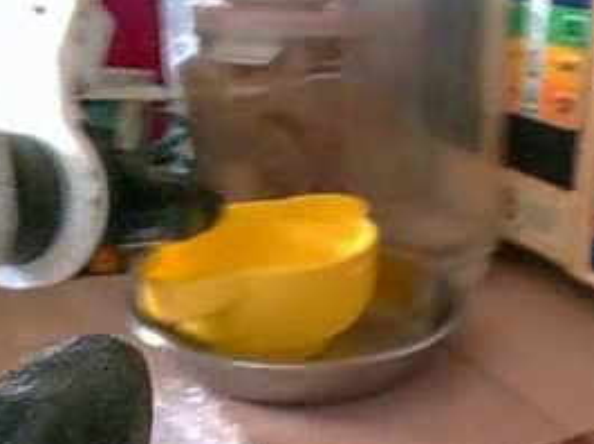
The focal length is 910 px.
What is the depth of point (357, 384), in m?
0.388
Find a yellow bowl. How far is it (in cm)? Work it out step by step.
Pixel: (279, 276)
Opposite edges: (140, 296), (374, 269)
Size in the image = sqrt((374 - 140)**2 + (296 - 269)**2) = 236 px
Actual size ~ 10.7 cm
Depth = focal length * actual size / size in the image = 910 * 10.7 / 236 = 41.3 cm
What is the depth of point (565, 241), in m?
0.486
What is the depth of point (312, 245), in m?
0.453
